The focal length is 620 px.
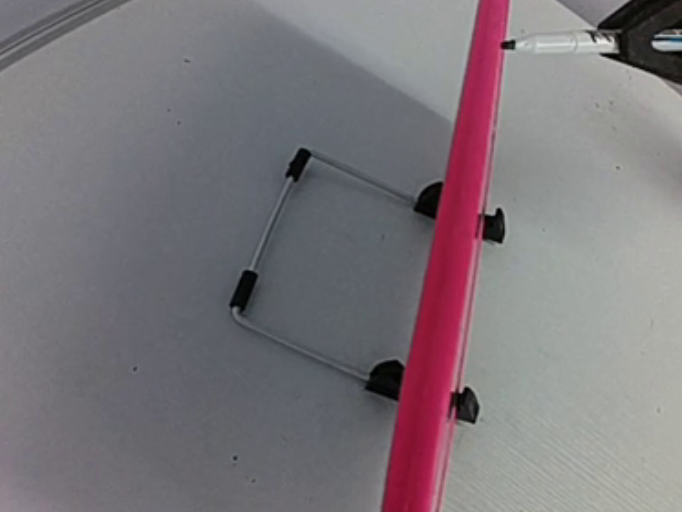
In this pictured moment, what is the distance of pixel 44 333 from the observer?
36.7cm

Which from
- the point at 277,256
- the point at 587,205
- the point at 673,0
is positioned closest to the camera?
the point at 673,0

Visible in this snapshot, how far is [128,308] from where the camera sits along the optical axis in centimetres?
39.2

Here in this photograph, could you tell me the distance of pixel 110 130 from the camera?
0.460 m

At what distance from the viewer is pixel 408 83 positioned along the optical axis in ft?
1.868

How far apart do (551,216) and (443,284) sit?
47.7cm

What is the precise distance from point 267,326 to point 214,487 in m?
0.112

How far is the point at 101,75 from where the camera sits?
19.15 inches

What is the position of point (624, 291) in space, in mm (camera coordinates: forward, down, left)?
(501, 32, -245)

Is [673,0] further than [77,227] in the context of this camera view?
No

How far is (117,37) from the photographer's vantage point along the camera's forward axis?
51.3cm

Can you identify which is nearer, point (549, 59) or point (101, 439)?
point (101, 439)

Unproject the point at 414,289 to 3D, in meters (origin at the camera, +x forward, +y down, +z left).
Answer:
(0.452, 0.025, -0.053)

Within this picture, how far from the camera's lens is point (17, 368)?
35.1 cm

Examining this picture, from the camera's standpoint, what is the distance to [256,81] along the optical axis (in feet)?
1.716

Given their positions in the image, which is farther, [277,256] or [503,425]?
[277,256]

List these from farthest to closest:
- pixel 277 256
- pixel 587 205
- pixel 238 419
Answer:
pixel 587 205, pixel 277 256, pixel 238 419

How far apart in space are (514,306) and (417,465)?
41.3cm

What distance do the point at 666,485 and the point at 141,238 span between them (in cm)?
43.0

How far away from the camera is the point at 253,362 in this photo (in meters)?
0.394

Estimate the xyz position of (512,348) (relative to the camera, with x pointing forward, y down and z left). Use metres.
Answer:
(0.445, 0.069, -0.126)

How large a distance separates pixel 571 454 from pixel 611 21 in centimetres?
30.2

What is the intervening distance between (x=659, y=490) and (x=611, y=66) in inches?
20.07
